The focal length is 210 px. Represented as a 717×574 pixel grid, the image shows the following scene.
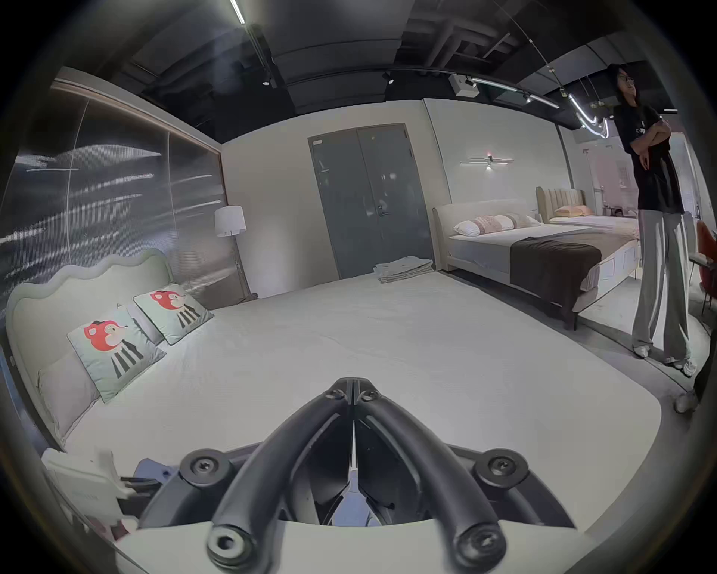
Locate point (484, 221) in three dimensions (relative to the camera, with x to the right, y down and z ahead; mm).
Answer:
(1669, -882, 2401)

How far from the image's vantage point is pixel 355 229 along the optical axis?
9.429 ft

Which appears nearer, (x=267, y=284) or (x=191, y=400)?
(x=191, y=400)

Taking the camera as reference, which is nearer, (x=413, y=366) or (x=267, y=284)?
(x=413, y=366)

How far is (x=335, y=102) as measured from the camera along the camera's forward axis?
227.2 cm

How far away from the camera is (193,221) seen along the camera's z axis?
1823mm

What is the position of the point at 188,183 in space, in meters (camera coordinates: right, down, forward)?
(-1.960, -1.201, 1.723)

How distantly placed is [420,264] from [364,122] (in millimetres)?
2694

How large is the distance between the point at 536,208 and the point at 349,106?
368.6cm

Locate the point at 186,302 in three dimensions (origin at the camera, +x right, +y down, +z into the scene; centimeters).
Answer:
(-109.4, 8.9, 106.5)

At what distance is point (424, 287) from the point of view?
2.940 ft

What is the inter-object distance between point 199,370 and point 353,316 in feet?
1.916

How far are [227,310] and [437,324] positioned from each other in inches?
53.66

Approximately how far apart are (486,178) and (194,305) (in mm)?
3995

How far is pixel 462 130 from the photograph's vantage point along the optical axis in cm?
252.8

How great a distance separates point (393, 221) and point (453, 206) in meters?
0.914

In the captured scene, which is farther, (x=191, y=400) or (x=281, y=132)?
(x=281, y=132)

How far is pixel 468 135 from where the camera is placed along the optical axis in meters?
2.546

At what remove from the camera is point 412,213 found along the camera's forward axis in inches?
112.83

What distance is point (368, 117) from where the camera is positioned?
8.098 feet

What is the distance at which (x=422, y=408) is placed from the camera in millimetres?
306
